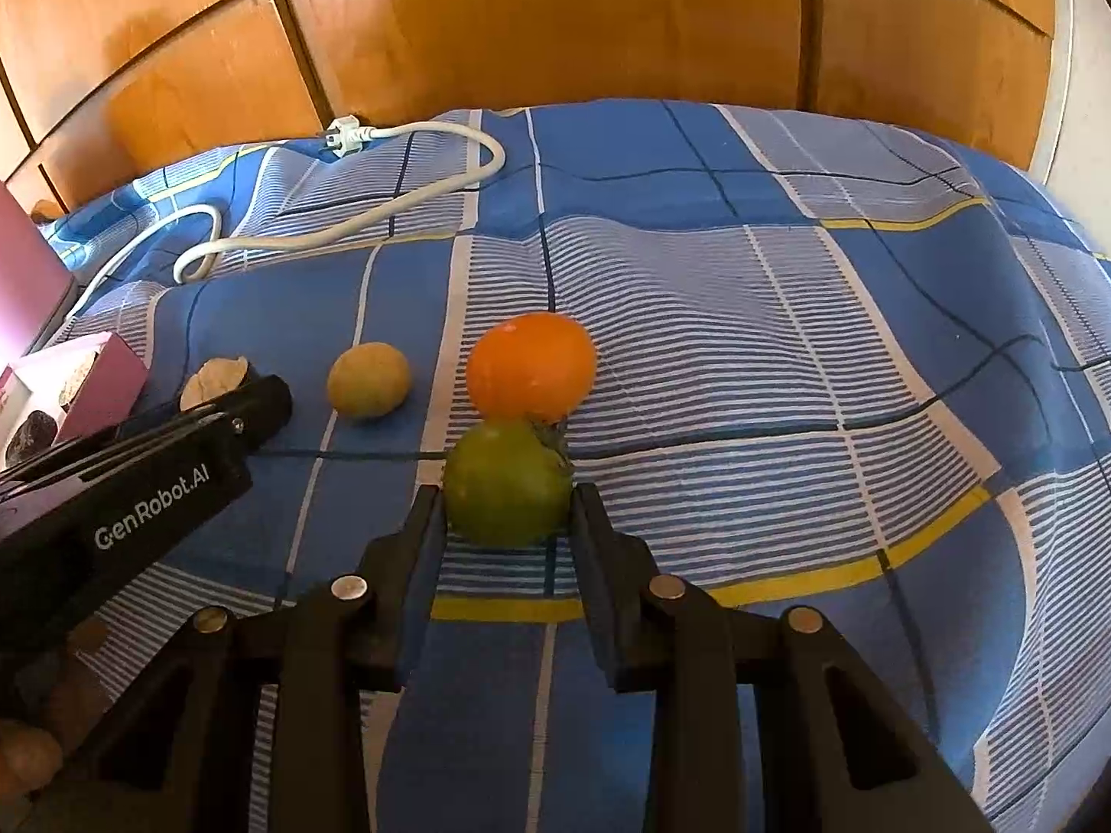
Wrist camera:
I need the width of the green fruit at (505, 472). Give it in centimeters.
approx. 3cm
camera to the small yellow fruit at (369, 379) distance pls
Give it in centimeters.
approx. 15cm
Could you tell me how far apart the green fruit at (505, 472) and the small yellow fruit at (369, 379) really are, in centimeters?
approx. 6cm
Nearer to camera: the orange fruit at (535, 365), or the green fruit at (505, 472)?
the green fruit
